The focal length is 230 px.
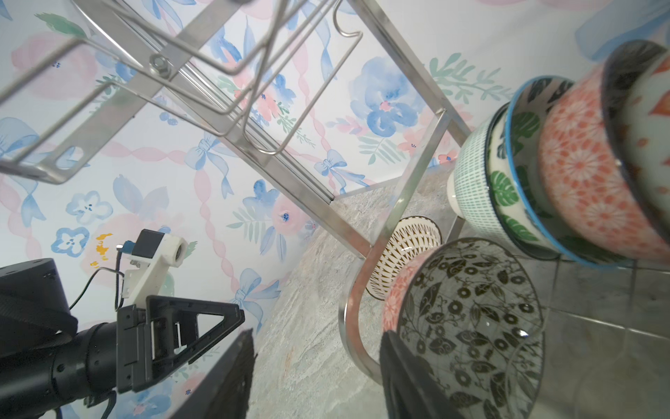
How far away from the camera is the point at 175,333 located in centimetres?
22.4

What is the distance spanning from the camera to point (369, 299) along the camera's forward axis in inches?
14.62

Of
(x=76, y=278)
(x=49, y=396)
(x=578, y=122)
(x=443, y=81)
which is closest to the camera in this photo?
(x=578, y=122)

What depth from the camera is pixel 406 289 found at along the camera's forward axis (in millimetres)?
131

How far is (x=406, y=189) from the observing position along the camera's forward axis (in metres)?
0.202

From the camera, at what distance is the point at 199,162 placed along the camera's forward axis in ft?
2.139

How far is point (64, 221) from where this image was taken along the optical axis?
1.647 feet

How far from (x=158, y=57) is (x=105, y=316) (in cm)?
62.8

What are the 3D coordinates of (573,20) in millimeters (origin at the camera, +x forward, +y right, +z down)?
(241, 264, -182)

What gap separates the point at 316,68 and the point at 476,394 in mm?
490

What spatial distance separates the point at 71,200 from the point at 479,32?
2.594 ft

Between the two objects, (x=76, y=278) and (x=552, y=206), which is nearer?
(x=552, y=206)

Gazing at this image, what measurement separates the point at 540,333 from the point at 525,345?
1.2 centimetres

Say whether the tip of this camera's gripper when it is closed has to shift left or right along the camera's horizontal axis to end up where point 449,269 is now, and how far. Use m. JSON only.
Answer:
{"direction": "right", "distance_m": 0.106}

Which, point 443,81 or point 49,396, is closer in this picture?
point 49,396

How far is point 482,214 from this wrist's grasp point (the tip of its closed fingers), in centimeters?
14.3

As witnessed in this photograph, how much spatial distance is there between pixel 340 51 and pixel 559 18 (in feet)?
0.896

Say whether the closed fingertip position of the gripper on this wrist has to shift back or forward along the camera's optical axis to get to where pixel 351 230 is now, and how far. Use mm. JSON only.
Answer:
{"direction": "forward", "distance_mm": 83}

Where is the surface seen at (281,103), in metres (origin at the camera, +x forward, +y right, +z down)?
(0.586, -0.088, -0.249)

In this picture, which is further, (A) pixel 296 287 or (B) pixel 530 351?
(A) pixel 296 287

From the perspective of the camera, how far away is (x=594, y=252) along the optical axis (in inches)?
5.44

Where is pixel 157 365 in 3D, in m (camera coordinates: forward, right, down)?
(0.193, -0.131, 0.120)

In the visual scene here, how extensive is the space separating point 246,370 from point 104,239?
2.118 ft

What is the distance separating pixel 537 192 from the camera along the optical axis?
0.461 feet

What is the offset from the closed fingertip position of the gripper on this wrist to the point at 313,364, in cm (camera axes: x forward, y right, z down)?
(28.9, -0.5, 18.7)

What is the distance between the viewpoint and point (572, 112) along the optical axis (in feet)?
0.399

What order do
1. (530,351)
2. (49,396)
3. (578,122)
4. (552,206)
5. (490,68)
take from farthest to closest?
(490,68), (49,396), (530,351), (552,206), (578,122)
